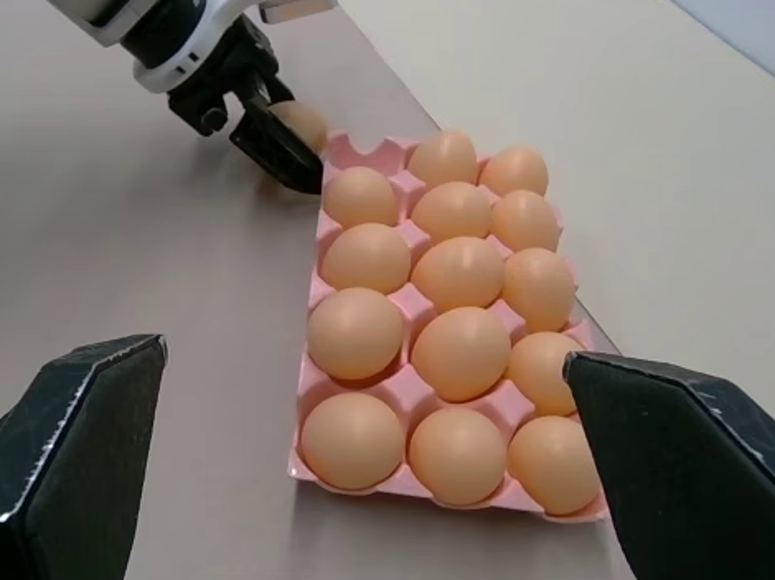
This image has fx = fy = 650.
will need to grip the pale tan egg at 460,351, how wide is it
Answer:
4.3 cm
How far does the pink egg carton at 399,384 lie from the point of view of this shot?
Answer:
28.4 cm
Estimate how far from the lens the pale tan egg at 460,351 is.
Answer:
28.9 cm
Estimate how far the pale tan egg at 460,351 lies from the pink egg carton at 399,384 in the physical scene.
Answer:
3.1 cm
